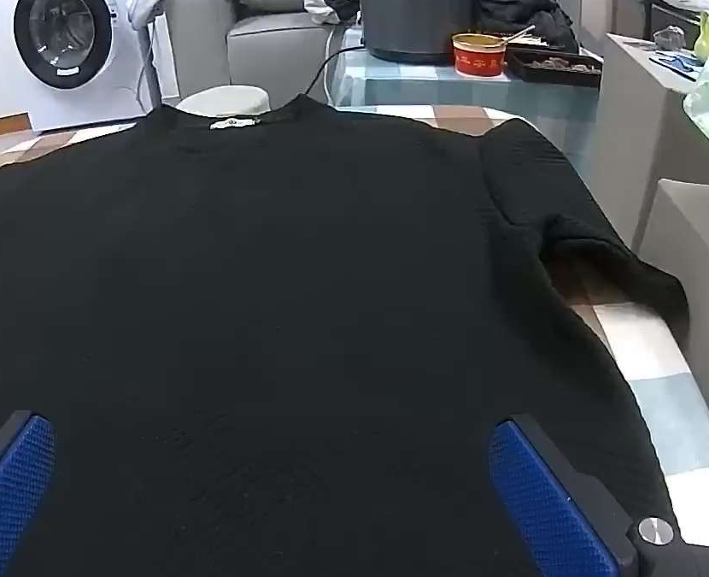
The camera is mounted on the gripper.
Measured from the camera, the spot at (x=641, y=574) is six centimetres away.
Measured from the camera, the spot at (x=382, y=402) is twenty-three centimetres away.
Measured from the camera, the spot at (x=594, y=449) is twenty centimetres away.
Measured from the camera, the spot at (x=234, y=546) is seventeen centimetres away.
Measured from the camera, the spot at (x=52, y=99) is one hundred eighty-three centimetres away.
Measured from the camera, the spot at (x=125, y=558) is sixteen centimetres away.
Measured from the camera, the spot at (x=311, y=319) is twenty-seven centimetres away.
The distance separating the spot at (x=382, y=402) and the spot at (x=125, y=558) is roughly twelve centimetres.
